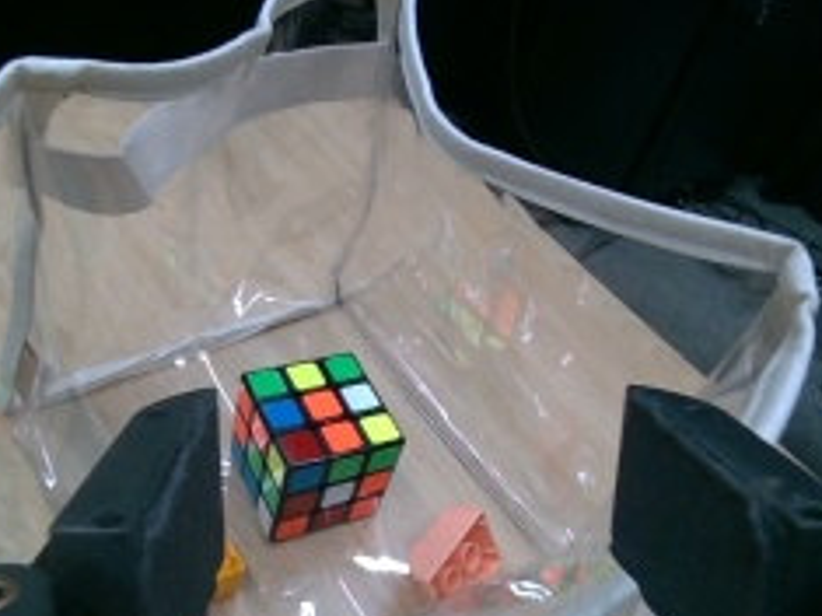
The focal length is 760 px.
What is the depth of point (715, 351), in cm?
152.9
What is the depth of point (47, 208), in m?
0.25
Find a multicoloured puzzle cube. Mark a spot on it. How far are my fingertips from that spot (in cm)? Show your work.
Where the fingertips would meet: pixel (416, 433), depth ≈ 11.2 cm
Multicoloured puzzle cube: pixel (316, 435), depth ≈ 31.8 cm
Ahead = object depth − fingertip depth = 31.8 − 11.2 = 20.6 cm
Right of the fingertips ≈ -2.5 cm
Down from the fingertips ≈ 1.3 cm
Distance = √(ahead² + right² + down²) = √(20.6² + (-2.5)² + 1.3²) = 20.8 cm
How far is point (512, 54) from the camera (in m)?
1.56
